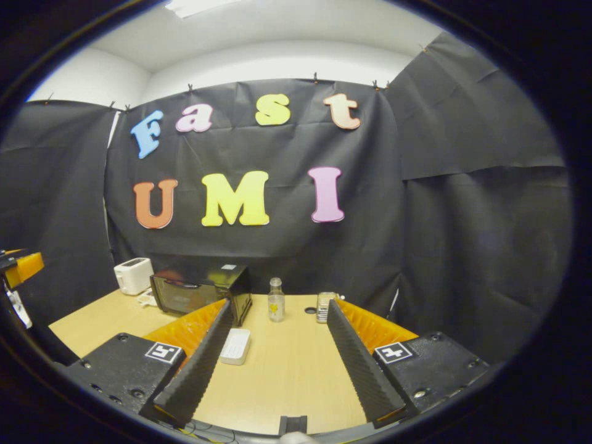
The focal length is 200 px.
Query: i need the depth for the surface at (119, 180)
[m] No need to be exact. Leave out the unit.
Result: 0.89
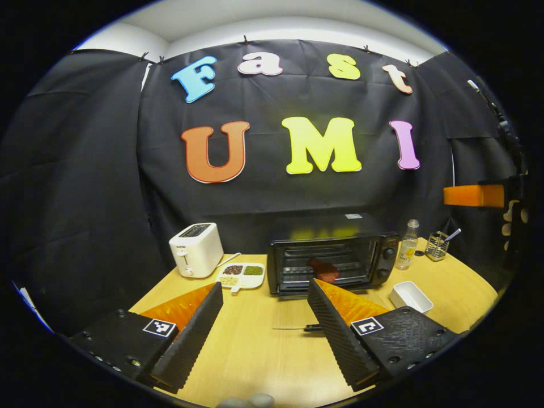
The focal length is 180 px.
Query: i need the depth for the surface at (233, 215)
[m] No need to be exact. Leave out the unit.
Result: 0.73
